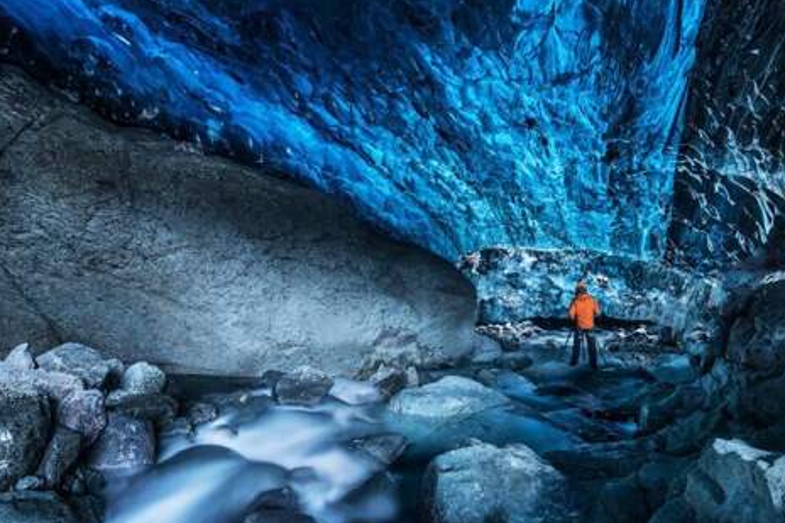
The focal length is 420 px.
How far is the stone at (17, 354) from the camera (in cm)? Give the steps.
Endpoints: (4, 360), (34, 360)
Real span ≈ 33.4 cm
Span in pixels = 34 - 4 = 30 px
Depth = focal length * real span / span in pixels = 420 * 33.4 / 30 = 467.6 cm
